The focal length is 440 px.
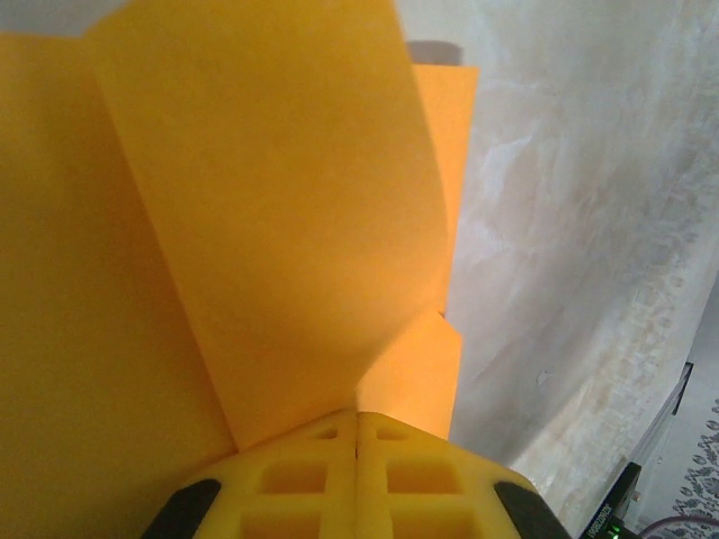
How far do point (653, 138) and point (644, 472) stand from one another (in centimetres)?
60.2

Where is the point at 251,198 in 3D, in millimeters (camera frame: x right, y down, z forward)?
(-14, -10, 60)

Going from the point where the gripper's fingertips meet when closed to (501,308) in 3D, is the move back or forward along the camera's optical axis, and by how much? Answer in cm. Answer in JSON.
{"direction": "forward", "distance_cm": 3.5}

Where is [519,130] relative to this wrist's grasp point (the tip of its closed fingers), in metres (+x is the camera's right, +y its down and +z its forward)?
(0.040, -0.069, 0.013)

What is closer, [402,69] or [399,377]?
[402,69]

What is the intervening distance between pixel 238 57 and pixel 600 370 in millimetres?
247

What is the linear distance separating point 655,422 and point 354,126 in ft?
1.84

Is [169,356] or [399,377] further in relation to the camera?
[399,377]

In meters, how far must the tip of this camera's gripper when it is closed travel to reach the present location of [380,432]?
0.01

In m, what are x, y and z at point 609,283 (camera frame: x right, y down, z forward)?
(0.116, 0.005, 0.197)

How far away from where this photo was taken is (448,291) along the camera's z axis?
103mm

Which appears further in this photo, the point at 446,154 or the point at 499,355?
the point at 499,355

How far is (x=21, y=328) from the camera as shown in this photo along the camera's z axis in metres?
0.05

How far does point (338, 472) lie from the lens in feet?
0.22

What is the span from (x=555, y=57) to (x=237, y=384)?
10.5 cm

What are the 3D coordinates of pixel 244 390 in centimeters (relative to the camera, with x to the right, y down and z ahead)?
(-1.7, 1.9, 7.0)

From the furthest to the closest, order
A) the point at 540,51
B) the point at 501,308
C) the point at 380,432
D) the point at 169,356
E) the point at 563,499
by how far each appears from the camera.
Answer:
1. the point at 563,499
2. the point at 501,308
3. the point at 540,51
4. the point at 380,432
5. the point at 169,356

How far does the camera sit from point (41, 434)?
2.04 inches

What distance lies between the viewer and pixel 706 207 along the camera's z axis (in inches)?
12.17

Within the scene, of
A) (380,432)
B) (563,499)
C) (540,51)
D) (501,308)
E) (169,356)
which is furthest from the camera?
(563,499)

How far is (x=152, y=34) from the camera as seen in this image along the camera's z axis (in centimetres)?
4.6

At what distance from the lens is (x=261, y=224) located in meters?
0.06

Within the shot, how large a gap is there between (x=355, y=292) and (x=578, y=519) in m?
0.35

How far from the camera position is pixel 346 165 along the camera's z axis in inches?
2.67

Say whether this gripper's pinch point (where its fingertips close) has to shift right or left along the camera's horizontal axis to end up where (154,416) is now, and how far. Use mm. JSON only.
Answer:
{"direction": "left", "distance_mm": 28}

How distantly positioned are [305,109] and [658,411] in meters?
0.56

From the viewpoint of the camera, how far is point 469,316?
0.381 ft
